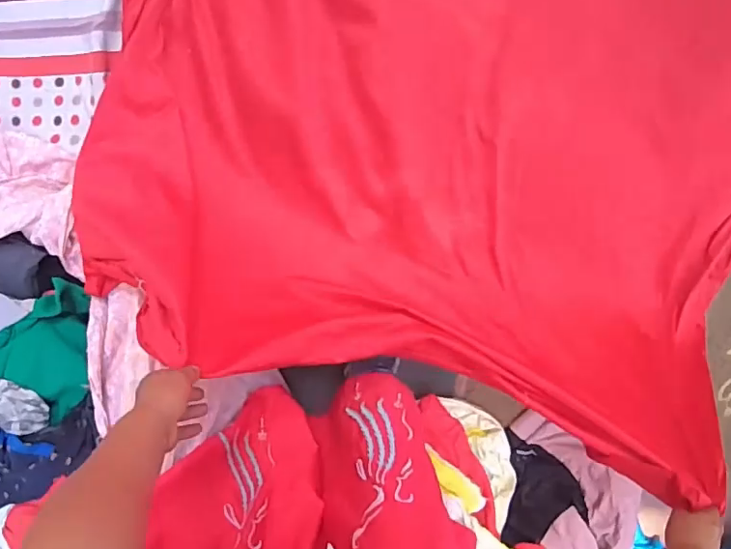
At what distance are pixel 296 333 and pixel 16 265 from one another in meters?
0.462

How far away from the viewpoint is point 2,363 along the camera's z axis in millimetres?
783

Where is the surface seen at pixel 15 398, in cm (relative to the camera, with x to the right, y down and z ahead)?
(-51.8, 17.4, 75.7)

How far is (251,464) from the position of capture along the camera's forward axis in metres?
0.864

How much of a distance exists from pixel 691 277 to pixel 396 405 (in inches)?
23.82

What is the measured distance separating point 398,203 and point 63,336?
1.849 feet

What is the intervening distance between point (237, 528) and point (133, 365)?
0.285 metres

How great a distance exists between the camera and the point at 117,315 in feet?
2.775

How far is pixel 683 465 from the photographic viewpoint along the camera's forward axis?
71.8cm

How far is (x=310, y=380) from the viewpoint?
990mm

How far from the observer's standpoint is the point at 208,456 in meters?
0.845

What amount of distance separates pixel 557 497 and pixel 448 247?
1.737 ft

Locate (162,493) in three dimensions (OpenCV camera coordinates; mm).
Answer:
(-297, 324, 800)

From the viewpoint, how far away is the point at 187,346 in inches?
27.34

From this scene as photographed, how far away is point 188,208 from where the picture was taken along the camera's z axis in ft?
2.755

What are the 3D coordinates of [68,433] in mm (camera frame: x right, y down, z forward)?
(-459, 241, 813)

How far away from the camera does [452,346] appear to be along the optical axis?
860 millimetres
